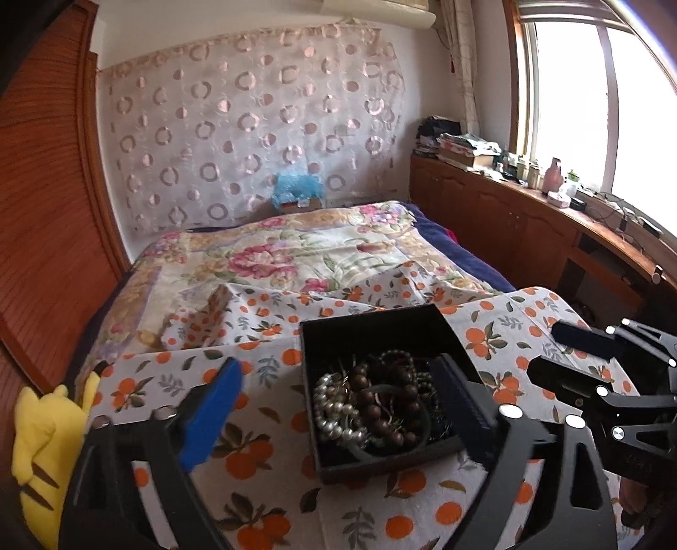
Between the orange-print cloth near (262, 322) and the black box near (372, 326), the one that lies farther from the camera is the orange-print cloth.
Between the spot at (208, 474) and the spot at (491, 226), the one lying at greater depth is the spot at (491, 226).
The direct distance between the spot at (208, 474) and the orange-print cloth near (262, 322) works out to 16.3 in.
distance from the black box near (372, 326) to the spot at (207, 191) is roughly 75.3 in
